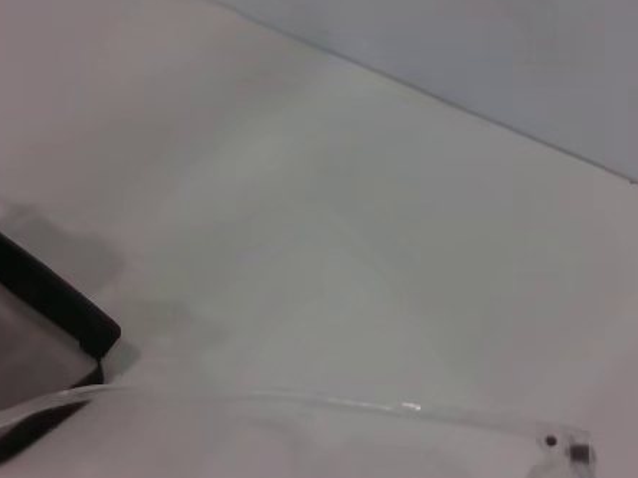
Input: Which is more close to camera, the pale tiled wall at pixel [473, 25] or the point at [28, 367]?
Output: The point at [28, 367].
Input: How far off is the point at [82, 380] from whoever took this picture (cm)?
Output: ~46.4 cm.
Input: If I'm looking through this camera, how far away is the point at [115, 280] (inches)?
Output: ~20.4 in.
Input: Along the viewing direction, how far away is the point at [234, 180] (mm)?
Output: ~582 mm.
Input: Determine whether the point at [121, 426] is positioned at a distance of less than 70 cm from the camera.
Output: Yes.
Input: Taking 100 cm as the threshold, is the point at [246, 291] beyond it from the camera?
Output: No.
